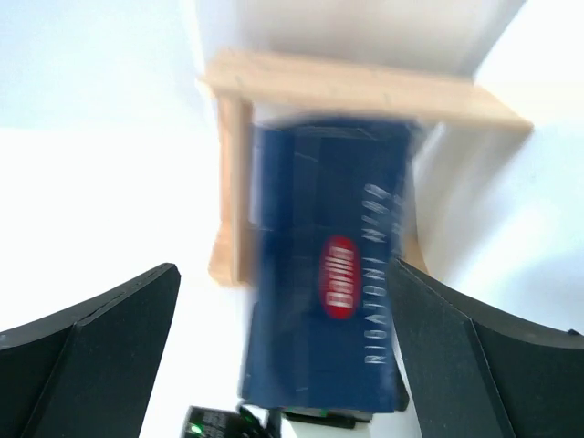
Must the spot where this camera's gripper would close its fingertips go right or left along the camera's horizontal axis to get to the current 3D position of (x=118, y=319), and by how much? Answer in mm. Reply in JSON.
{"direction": "left", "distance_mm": 43}

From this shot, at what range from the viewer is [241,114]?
0.500 metres

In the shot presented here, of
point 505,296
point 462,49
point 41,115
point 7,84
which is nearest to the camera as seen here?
point 505,296

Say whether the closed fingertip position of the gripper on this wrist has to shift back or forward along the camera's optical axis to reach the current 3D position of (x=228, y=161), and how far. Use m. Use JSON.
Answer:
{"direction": "forward", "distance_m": 0.408}

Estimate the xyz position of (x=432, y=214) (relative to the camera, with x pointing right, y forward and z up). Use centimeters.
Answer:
(32.0, 83.3, 1.6)

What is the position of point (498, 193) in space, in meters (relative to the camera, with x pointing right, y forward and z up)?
(0.333, 0.582, 0.045)

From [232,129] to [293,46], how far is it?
0.274m

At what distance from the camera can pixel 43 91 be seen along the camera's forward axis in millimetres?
854

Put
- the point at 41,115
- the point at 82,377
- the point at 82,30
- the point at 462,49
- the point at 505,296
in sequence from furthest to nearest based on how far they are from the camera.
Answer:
the point at 41,115
the point at 82,30
the point at 462,49
the point at 505,296
the point at 82,377

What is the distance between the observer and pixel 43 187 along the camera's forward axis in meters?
0.938

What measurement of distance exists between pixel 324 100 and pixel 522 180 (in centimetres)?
31.4

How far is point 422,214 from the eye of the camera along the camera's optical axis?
35.00 inches

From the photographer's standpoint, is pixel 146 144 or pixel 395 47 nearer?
pixel 395 47

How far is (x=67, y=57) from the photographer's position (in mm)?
766

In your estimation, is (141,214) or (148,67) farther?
(141,214)

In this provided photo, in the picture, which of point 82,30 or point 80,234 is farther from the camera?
point 80,234

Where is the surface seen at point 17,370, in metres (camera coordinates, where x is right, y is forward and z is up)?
(-0.049, 0.063, -0.026)

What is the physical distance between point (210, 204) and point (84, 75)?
1.328 ft

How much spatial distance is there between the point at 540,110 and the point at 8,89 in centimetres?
111.4

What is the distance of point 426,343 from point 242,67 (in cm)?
56.3

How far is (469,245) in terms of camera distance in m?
0.656

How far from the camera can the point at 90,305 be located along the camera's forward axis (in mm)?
97

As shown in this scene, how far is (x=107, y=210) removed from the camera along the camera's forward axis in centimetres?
94.2

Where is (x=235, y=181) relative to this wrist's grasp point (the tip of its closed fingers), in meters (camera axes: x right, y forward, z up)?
(-0.085, 0.416, 0.083)

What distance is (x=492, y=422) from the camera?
7.2 cm

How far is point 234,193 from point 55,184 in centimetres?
64.7

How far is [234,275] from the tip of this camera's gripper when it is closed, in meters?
0.580
